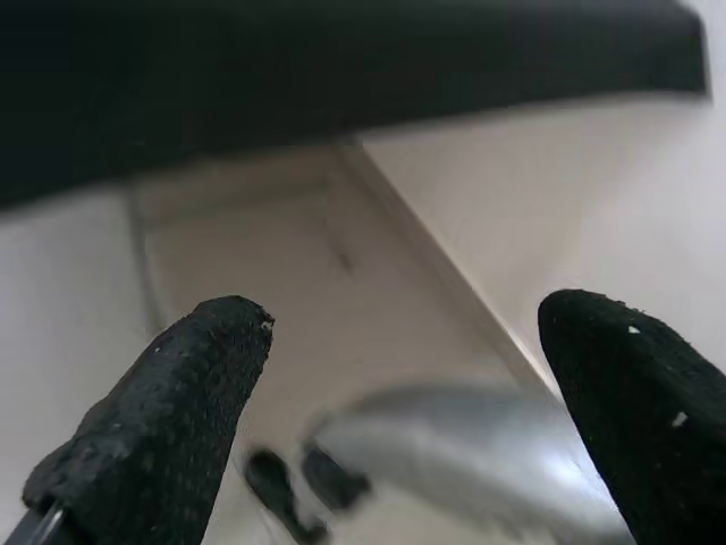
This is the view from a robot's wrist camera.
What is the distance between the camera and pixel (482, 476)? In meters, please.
~0.31 meters
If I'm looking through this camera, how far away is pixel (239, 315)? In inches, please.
~3 inches
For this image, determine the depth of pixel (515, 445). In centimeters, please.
~31 centimeters
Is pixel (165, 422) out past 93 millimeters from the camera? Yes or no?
no
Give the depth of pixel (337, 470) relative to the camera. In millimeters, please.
~467 millimeters
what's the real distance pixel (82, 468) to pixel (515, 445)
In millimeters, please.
~303 millimeters
